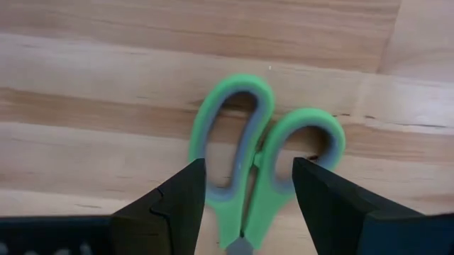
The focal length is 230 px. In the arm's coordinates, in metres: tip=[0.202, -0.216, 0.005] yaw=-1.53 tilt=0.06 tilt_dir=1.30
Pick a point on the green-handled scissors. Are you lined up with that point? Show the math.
Green-handled scissors: at (255, 151)
Going straight down, the gripper lands at: (252, 155)
Gap right in the image: about 0.002 m
Gap up in the image: about 0.001 m
Image right, in the arm's axes = (cos(yaw), sin(yaw)) = (cos(-1.53), sin(-1.53)) = (0.041, -0.999)
Image up, in the arm's axes = (-sin(yaw), cos(yaw)) = (0.999, 0.041)
Move = gap right * image right + gap up * image up = 0.002 * (0.041, -0.999) + 0.001 * (0.999, 0.041) = (0.001, -0.002) m
New position = tip + move = (0.202, -0.216) + (0.001, -0.002) = (0.203, -0.218) m
Length of the move = sqrt(0.001^2 + (-0.002)^2) = 0.002 m
Lined up (within 0.02 m)? 0.002 < 0.02, so yes
